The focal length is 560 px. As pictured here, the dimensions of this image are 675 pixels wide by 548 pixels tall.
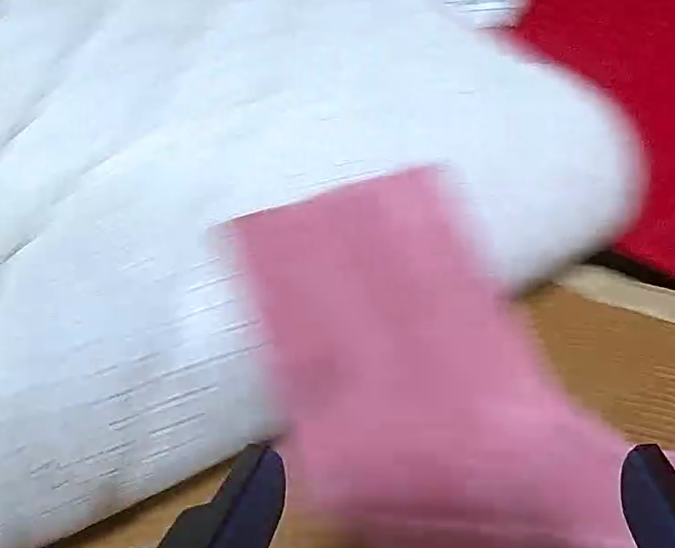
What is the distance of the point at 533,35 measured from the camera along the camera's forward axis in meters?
0.553

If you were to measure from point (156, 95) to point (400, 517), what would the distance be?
0.314m

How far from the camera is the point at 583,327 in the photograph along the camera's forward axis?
0.387 metres

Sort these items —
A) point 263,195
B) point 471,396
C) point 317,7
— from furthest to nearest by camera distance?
1. point 317,7
2. point 263,195
3. point 471,396

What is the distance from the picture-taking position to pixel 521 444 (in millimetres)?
251

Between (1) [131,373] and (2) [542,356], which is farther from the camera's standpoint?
(2) [542,356]

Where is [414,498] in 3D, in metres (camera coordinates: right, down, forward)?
(0.032, 0.101, 0.236)

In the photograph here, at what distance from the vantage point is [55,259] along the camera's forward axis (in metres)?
0.246

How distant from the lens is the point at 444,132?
381mm

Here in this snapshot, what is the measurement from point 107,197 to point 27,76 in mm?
129

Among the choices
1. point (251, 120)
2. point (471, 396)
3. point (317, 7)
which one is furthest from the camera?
point (317, 7)

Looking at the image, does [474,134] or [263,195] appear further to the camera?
[474,134]

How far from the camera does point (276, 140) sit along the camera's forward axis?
361 mm

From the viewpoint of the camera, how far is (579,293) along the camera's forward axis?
0.428 m

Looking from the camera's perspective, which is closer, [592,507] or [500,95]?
[592,507]

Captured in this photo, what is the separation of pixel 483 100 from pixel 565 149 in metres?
0.077

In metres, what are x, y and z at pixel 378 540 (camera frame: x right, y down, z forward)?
(0.015, 0.122, 0.238)

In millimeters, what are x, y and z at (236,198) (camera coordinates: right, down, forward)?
(-57, -42, 308)

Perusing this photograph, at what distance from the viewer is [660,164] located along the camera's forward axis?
17.63 inches

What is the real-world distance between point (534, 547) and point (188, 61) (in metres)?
0.394

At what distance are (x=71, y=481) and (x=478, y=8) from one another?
2.012ft

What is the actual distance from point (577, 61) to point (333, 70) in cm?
26.5

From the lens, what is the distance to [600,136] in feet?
1.360
